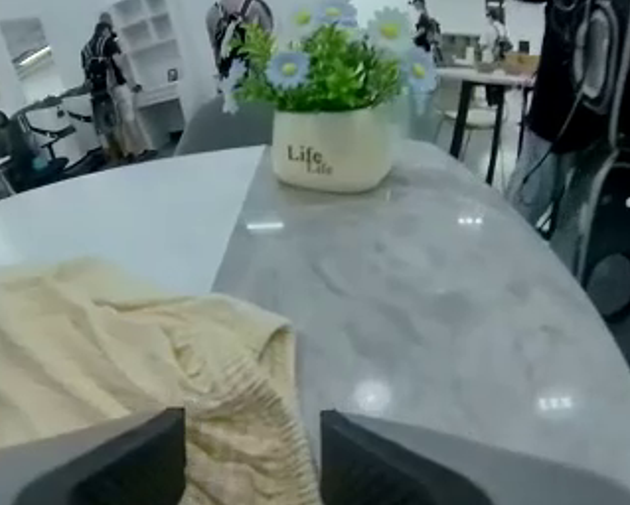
Given the surface at (390, 401) and the surface at (299, 68), the farther one from the lens is the surface at (299, 68).
Out of the surface at (271, 320) and the surface at (58, 26), the one further from the camera is the surface at (58, 26).
Of the surface at (97, 73) and the surface at (372, 103), the camera is farther from the surface at (97, 73).
The scene depth at the surface at (101, 141) is 120.5in.
distance from the surface at (390, 401) to the surface at (97, 73) is roughly 153.1in
